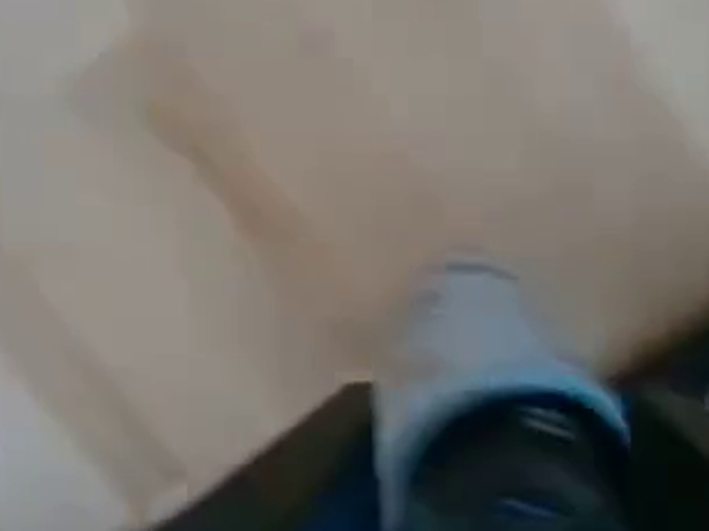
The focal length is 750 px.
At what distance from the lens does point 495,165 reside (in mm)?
273

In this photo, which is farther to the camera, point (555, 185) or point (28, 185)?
point (28, 185)

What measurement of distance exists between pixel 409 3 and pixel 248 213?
0.097 metres

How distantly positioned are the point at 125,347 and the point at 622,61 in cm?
21.8

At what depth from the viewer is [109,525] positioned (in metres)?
0.320

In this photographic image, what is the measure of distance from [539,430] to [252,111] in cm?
20.5

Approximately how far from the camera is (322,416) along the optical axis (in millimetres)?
89

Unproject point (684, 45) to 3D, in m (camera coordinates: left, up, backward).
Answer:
(-0.119, 0.079, -0.257)

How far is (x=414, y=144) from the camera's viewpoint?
0.906ft

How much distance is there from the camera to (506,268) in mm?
279

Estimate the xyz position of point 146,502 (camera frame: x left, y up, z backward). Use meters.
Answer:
(0.084, -0.098, -0.316)

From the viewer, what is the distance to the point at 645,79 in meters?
0.261

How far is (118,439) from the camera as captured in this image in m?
0.312

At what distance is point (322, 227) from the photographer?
0.286 m

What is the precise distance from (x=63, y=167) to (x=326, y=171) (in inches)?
3.91

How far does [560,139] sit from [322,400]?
0.446 ft

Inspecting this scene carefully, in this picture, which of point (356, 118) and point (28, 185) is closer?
point (356, 118)

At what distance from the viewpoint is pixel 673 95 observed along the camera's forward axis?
261 millimetres

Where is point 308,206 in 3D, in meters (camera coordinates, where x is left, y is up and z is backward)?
(0.016, 0.022, -0.285)

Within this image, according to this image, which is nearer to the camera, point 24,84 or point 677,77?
point 677,77

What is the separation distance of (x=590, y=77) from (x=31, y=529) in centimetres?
28.9
